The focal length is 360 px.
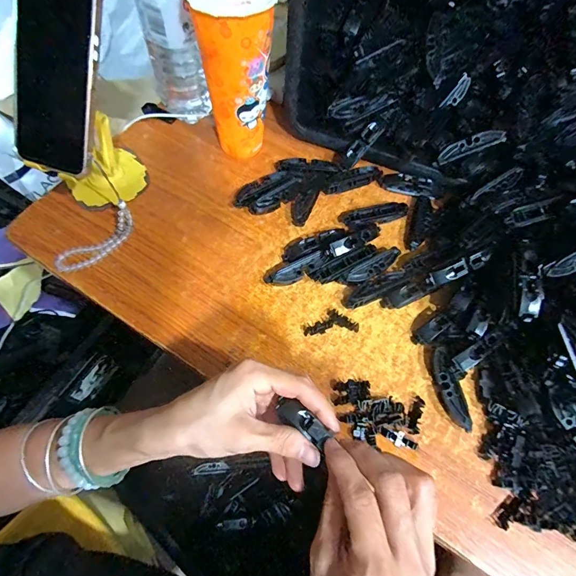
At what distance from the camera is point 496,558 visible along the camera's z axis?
0.966 ft

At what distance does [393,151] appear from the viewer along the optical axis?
1.469ft

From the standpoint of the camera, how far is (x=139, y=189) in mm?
440

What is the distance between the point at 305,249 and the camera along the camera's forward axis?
40.2cm

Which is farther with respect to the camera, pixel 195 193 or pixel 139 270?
pixel 195 193

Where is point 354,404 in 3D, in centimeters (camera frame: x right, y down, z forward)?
(6.4, 11.2, 34.1)

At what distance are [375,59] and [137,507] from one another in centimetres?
75.5

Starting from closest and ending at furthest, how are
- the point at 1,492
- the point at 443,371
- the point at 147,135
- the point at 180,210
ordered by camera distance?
the point at 1,492 < the point at 443,371 < the point at 180,210 < the point at 147,135

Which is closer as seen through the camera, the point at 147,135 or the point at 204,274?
the point at 204,274

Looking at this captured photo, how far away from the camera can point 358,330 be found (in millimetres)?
375

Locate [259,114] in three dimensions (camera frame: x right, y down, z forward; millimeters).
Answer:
(-34, -204, 421)

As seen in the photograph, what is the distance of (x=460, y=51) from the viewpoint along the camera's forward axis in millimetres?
444

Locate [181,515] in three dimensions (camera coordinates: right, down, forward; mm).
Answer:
(-185, 394, 612)

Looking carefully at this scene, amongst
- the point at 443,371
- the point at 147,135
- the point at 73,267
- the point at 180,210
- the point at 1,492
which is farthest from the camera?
the point at 147,135

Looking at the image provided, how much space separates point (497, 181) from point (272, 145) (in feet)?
0.916

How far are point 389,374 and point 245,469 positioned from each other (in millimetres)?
448

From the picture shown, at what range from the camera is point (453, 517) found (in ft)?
1.003

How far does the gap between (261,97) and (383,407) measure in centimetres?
35.6

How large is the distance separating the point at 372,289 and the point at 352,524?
0.777 feet

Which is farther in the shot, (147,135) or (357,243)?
(147,135)

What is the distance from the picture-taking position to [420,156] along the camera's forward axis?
17.44 inches

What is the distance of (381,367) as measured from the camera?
0.361 meters

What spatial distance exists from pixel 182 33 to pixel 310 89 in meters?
0.154
